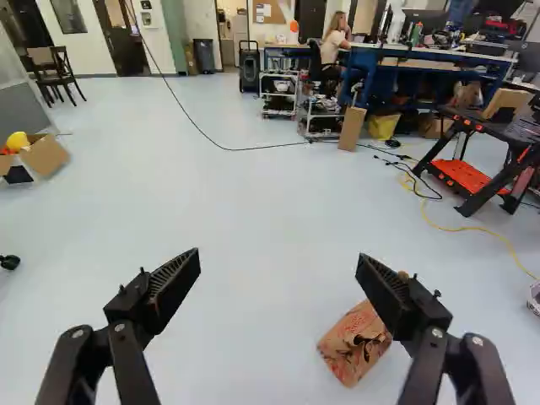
distance camera to the spot at pixel (198, 177) (feet)	6.0
est. distance the spot at pixel (493, 118) to the spot at pixel (211, 100) (feet)	12.9
proximity winner the floor at (245, 203) vs the spot at pixel (59, 281)	spot at pixel (59, 281)
